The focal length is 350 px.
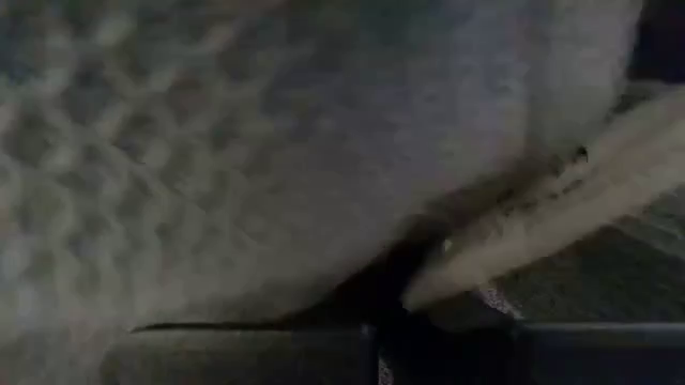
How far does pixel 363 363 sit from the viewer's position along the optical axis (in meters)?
0.04

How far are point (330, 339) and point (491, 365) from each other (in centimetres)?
2.1

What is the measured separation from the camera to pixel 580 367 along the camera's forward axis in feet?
0.12

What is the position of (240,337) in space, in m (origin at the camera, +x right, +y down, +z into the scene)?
(-0.011, 0.014, 0.035)

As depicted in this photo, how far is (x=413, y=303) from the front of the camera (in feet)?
0.23

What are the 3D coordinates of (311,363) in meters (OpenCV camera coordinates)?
(-0.003, 0.017, 0.036)

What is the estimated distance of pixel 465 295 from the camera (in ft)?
0.22

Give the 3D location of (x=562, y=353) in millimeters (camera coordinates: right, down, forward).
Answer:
(22, 16, 35)

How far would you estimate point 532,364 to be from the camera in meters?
0.04

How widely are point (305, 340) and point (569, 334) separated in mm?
27

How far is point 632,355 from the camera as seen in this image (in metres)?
0.04

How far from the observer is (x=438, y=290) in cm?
6.9

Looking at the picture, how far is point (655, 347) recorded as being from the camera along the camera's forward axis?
35 millimetres

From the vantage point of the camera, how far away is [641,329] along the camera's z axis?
0.115 feet
